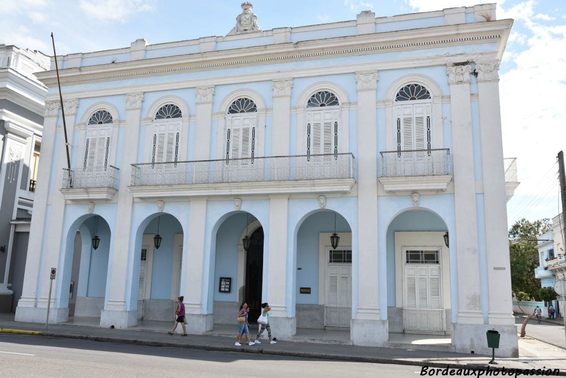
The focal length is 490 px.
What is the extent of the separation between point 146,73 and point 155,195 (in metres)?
4.86

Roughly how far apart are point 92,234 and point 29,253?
8.38 feet

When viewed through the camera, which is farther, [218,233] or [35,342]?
[218,233]

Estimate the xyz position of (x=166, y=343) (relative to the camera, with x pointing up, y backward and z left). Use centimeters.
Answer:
(-431, -1359, 326)

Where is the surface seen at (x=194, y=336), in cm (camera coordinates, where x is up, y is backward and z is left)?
(-461, -1519, 275)

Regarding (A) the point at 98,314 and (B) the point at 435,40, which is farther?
(A) the point at 98,314

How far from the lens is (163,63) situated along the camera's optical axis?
58.6 feet

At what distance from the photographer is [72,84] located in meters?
19.2

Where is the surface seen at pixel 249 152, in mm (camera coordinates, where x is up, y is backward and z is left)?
(1248, -16797, 1172)

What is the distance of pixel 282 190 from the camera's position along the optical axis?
1552 cm

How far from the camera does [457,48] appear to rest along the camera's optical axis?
15266 mm

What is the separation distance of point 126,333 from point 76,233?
23.2 feet

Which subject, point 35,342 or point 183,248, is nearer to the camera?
point 35,342

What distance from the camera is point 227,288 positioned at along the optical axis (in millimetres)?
18125

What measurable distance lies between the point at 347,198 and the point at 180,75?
777 cm

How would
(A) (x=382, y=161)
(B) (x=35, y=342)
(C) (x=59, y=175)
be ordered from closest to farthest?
(B) (x=35, y=342) → (A) (x=382, y=161) → (C) (x=59, y=175)

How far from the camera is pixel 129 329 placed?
16.4m

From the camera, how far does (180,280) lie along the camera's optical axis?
18.1 metres

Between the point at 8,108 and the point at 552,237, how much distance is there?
152 ft

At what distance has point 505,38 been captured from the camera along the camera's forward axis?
1516 centimetres

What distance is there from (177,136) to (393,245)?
862cm

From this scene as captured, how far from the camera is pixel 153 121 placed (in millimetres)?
18016

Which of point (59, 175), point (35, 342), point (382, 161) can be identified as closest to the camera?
point (35, 342)
